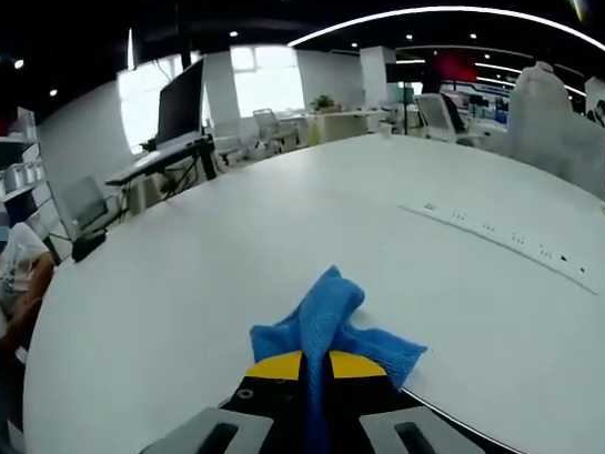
### Need the farther of pixel (403, 127) and the cloth near (329, 315) from the camera.
1. the cloth near (329, 315) 2. pixel (403, 127)
2.

### How far from the camera would you say pixel (265, 204) is?
1. 0.170 m 2. 0.351 m
2.

### Could you estimate how far pixel (252, 123) is from the camera?
1. 4.417 m 2. 7.070 m
1.

